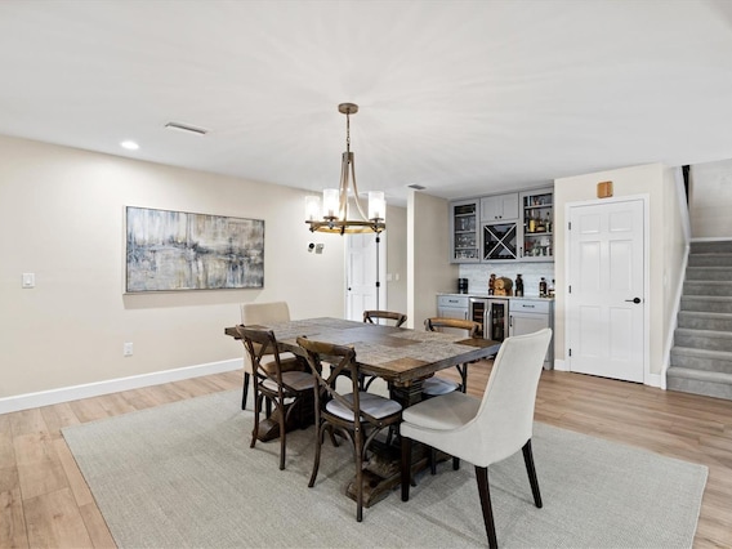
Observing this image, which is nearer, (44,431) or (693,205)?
(44,431)

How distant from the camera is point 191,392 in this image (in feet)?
13.6

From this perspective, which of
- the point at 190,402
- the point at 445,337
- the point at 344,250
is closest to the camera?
the point at 445,337

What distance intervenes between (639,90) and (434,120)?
1.33 meters

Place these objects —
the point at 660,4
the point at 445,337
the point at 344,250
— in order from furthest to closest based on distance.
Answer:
the point at 344,250 > the point at 445,337 > the point at 660,4

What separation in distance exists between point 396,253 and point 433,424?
5.02 m

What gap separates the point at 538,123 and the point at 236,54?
2.20m

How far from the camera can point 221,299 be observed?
4.95 metres

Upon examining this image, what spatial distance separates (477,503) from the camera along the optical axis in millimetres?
2144

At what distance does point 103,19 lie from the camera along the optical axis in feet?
6.27

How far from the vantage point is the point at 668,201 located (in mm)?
4295

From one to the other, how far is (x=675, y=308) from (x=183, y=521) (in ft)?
17.3

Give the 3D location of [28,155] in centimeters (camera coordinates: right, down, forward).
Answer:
(-296, -105, 370)

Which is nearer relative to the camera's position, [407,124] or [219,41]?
[219,41]

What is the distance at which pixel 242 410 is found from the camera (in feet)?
11.8

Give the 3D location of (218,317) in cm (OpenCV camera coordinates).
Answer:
(-175, 51, 493)

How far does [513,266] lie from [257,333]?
449 cm

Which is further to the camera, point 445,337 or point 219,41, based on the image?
point 445,337

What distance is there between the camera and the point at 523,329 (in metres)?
5.18

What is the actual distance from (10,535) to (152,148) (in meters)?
3.09

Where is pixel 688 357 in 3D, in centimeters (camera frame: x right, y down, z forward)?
(342, 88, 420)

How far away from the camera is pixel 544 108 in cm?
283

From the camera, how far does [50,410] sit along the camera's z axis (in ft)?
12.1
